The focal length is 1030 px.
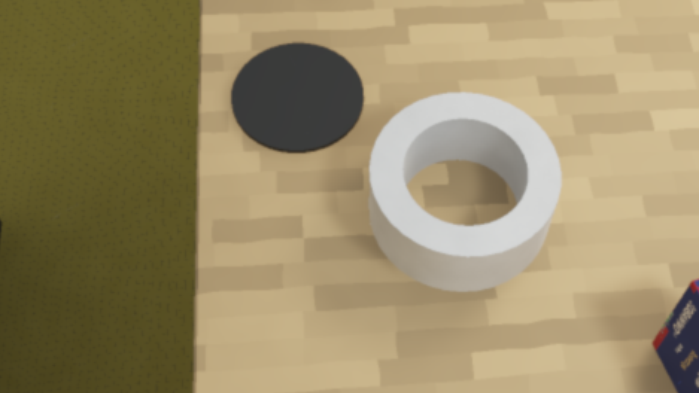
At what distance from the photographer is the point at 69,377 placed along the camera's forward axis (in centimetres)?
130.8

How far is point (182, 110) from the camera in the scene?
1.507m

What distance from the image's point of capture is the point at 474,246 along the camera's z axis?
588 mm

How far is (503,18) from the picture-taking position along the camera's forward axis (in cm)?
73.4

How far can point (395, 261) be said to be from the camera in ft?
2.069

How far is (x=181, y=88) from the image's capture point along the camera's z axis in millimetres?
1527

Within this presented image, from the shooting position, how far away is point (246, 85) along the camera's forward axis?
2.298ft

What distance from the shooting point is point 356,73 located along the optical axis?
0.705 metres

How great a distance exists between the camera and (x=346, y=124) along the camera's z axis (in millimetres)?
684
